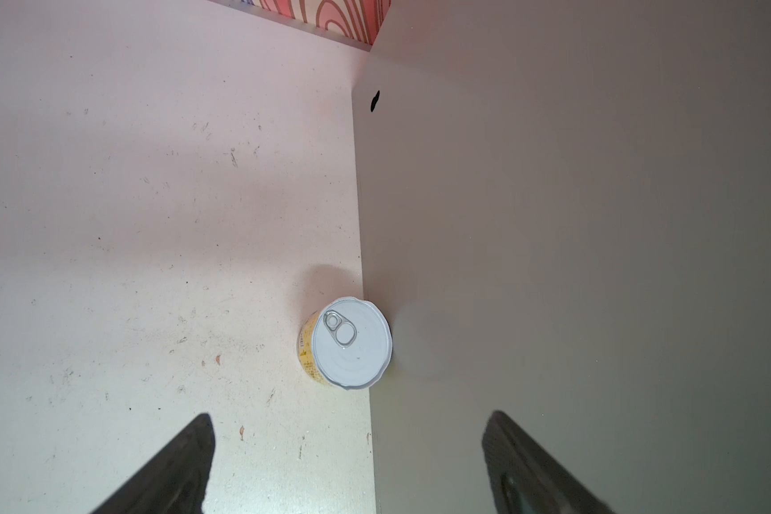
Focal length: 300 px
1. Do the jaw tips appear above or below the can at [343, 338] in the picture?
below
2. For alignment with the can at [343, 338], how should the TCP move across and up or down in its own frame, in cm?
0.1 left / 8.3 down
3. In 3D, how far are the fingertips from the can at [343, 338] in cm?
16.5
